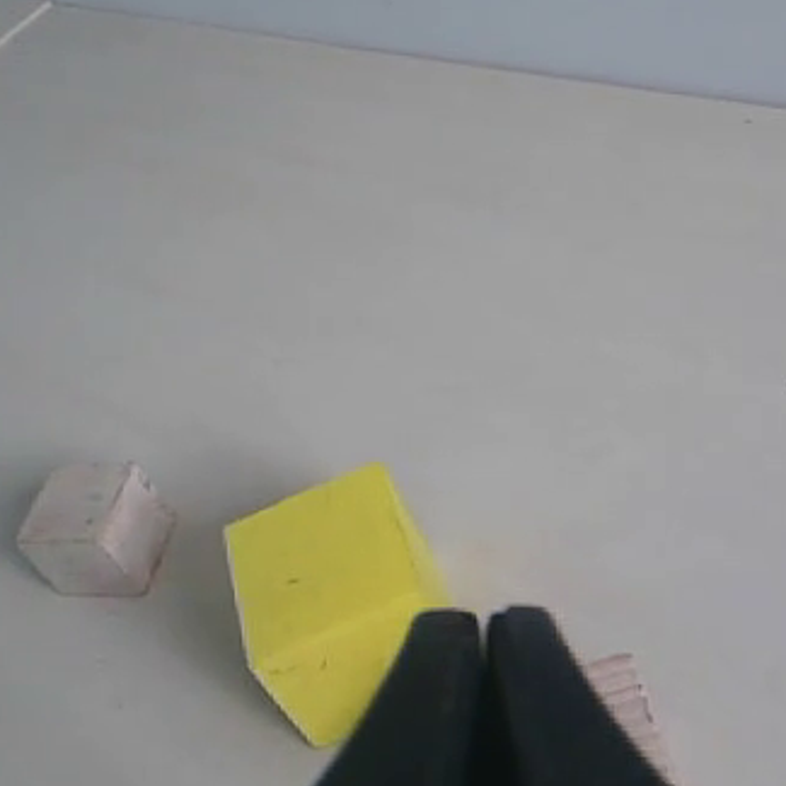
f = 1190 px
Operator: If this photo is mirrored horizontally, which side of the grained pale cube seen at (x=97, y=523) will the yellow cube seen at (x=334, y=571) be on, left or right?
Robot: left
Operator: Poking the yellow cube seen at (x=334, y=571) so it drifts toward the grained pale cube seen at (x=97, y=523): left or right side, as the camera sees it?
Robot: right
